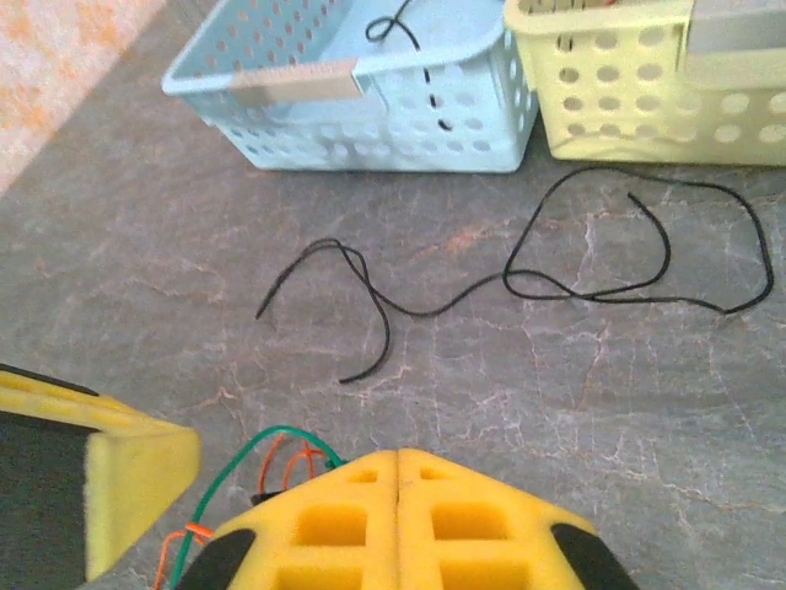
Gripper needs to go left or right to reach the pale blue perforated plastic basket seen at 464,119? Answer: Hmm, right.
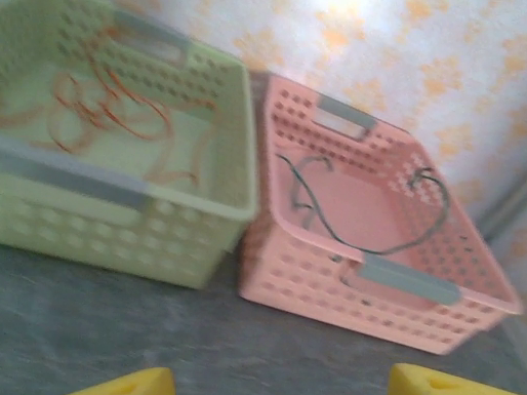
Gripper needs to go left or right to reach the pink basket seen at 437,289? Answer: Hmm, right.
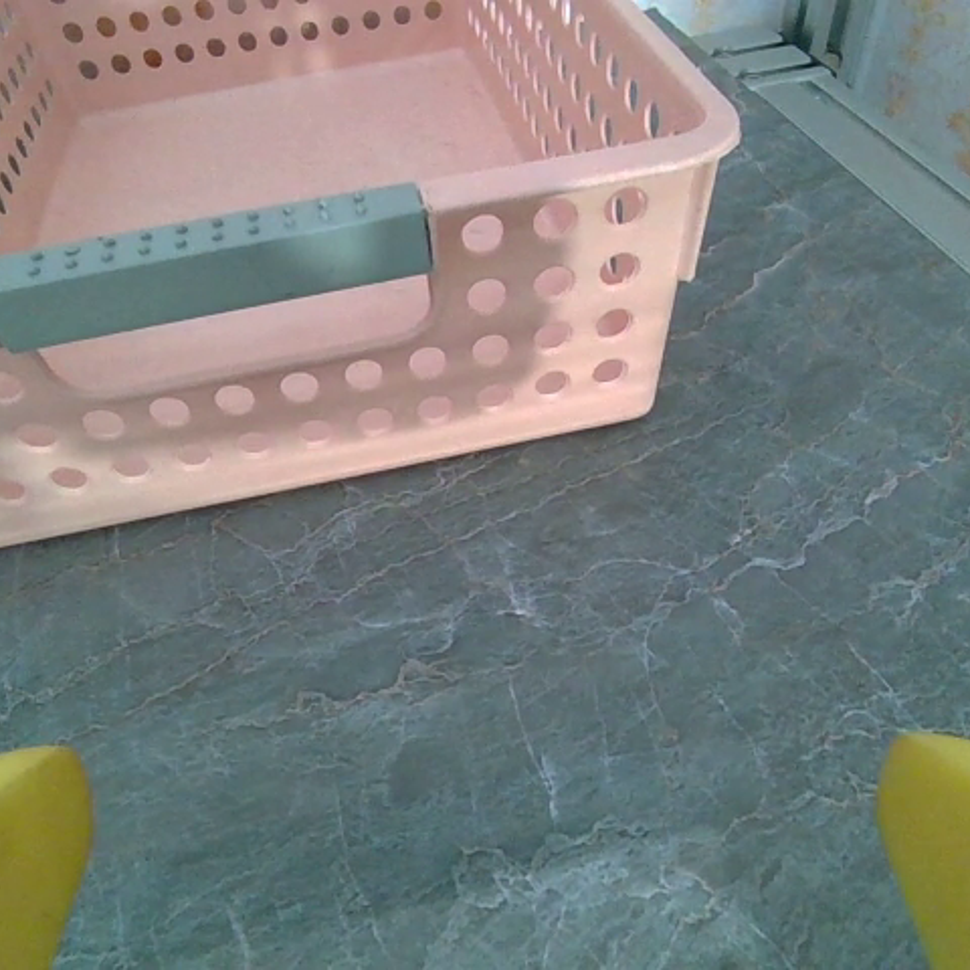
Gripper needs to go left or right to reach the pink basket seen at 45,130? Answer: Hmm, left.
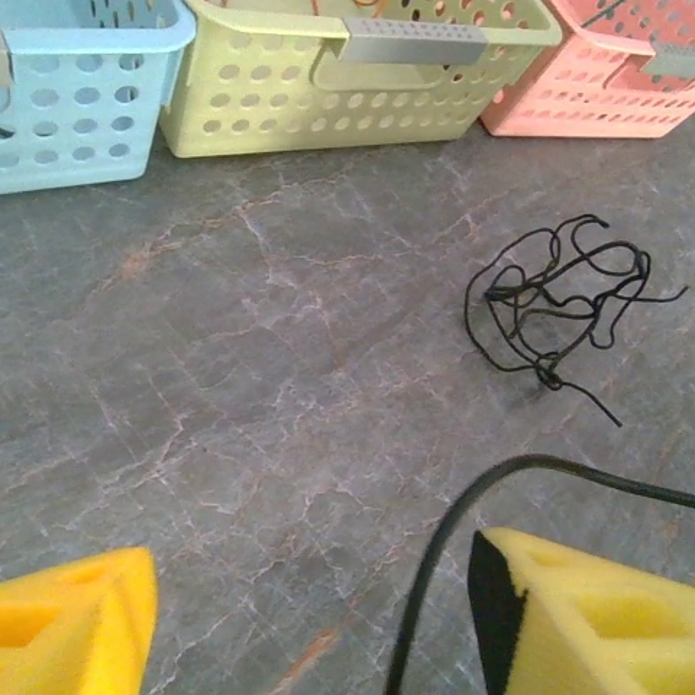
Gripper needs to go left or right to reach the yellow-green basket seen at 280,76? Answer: Hmm, left.
